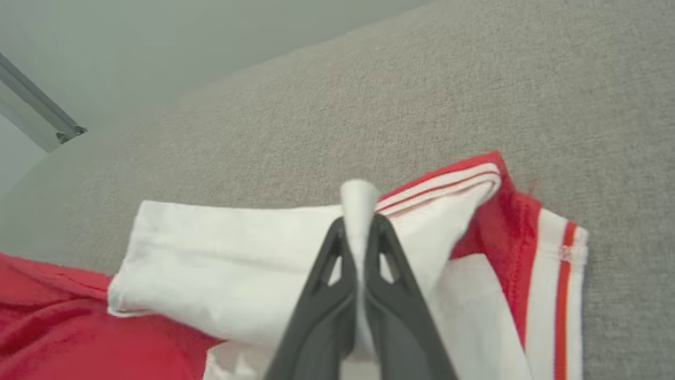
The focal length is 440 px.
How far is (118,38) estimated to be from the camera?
2.966ft

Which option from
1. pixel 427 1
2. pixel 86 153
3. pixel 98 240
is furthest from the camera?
pixel 427 1

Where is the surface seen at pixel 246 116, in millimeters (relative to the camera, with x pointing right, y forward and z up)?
(-76, 366, 61)

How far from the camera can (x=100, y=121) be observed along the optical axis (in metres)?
1.113

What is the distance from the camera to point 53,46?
3.135 feet

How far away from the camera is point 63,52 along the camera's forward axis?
0.961m

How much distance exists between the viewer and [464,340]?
145 millimetres

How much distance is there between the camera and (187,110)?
45.1 centimetres

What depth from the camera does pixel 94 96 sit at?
104.6 centimetres

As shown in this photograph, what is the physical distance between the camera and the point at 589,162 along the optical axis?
18.4 cm

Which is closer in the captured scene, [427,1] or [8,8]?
[427,1]

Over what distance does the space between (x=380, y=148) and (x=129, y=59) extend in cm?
87.4

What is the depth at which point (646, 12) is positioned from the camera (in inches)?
9.09

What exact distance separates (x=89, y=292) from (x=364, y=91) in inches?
8.53

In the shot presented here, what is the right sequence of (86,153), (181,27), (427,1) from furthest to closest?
(181,27)
(427,1)
(86,153)

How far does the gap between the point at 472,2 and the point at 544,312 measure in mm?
273

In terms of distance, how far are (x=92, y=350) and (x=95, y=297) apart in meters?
0.032

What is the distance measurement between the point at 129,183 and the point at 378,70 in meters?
0.235

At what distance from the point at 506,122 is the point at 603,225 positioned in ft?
0.249

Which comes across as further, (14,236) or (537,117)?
(14,236)

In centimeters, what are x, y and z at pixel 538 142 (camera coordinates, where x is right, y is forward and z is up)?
(9.4, 20.2, 2.2)

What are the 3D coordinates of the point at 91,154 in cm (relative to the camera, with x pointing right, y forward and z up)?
(-27.7, 49.5, 3.9)

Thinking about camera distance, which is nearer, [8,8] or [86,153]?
[86,153]
